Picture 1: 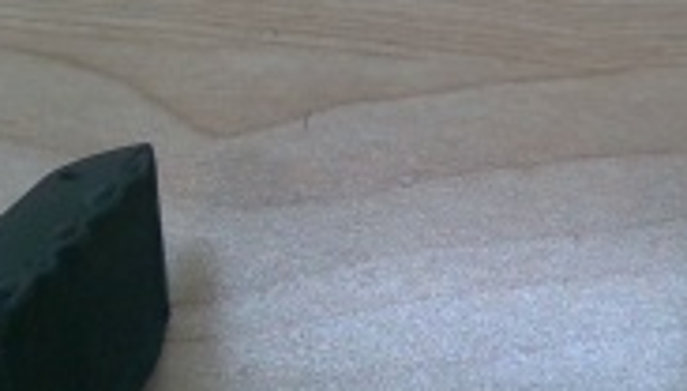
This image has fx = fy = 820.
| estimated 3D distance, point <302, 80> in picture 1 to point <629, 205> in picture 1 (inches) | 2.1 |
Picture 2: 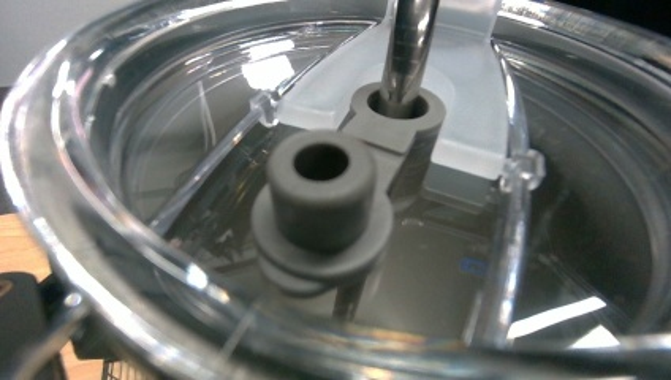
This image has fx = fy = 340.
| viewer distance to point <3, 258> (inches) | 11.5 |
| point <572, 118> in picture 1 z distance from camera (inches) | 4.9 |
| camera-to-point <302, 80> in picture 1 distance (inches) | 5.1 |
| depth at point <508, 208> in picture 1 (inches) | 4.7 |
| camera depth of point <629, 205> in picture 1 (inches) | 4.6 |
